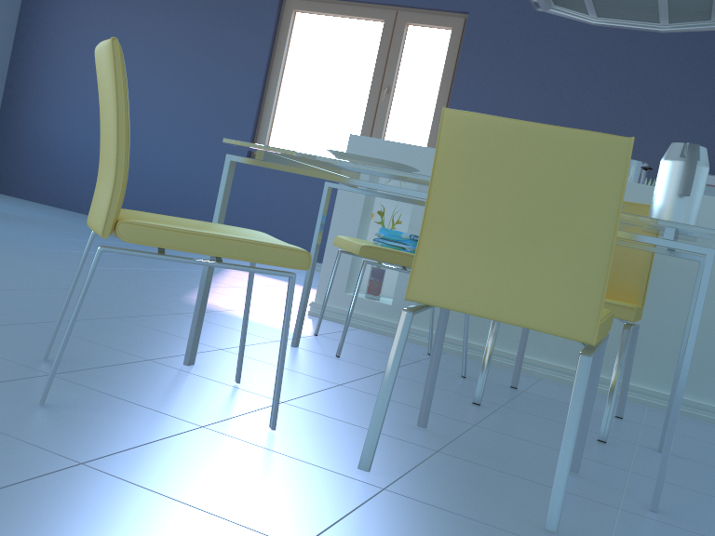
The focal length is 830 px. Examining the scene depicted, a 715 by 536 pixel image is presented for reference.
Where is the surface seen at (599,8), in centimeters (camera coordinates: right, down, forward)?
(105, -113, 357)

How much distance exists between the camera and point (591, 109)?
17.3 ft

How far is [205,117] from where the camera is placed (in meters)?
6.33

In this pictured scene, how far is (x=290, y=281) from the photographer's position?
5.48 ft

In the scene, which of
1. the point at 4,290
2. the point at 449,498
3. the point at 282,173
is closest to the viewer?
the point at 449,498

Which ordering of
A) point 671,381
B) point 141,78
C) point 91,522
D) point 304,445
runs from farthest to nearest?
point 141,78, point 671,381, point 304,445, point 91,522

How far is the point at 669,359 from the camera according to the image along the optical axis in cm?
304

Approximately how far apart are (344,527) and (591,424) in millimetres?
1411

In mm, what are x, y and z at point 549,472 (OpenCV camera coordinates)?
(427, 453, 1852)

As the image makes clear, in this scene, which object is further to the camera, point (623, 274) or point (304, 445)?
point (623, 274)

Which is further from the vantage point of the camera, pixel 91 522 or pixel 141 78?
pixel 141 78

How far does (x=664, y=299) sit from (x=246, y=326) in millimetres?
1737

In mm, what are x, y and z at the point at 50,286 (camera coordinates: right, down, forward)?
(-1079, 63, 2903)

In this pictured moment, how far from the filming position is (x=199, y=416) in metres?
1.70

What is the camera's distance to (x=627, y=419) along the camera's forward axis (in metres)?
2.71

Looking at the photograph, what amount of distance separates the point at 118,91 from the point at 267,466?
740 mm

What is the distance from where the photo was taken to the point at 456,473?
1.69 meters

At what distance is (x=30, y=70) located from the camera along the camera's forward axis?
274 inches

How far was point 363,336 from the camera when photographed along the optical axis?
329 cm

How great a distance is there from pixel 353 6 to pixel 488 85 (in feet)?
3.95

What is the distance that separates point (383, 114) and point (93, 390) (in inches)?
173

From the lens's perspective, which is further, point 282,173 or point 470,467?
point 282,173

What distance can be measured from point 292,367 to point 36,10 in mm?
5783
